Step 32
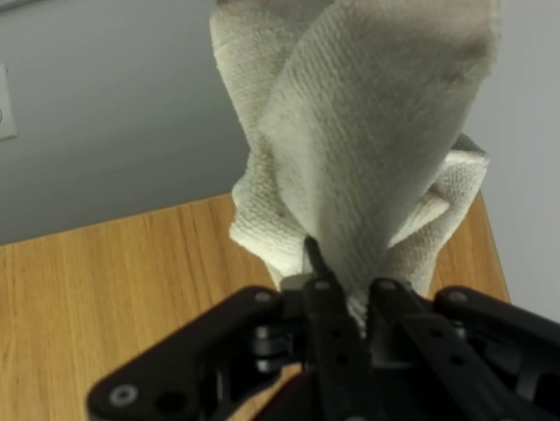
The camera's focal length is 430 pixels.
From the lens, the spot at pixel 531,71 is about fifty-three centimetres away.
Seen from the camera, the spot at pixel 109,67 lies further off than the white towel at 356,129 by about forty-nine centimetres.
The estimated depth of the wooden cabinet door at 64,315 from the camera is twenty-three centimetres.
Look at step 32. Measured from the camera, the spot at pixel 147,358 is nine centimetres away.
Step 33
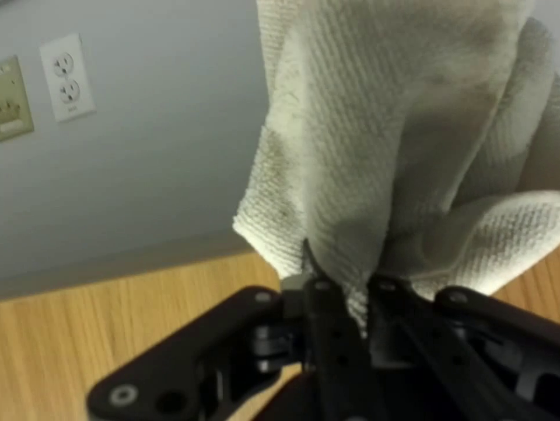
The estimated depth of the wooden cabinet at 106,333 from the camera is twenty-one centimetres.
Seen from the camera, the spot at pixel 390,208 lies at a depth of fifteen centimetres.
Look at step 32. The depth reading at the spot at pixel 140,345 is twenty-three centimetres.
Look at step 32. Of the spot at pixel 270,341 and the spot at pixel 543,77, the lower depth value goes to the spot at pixel 270,341.
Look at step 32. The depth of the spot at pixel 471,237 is twenty-three centimetres.
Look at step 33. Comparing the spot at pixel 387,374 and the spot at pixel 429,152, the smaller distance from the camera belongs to the spot at pixel 387,374.
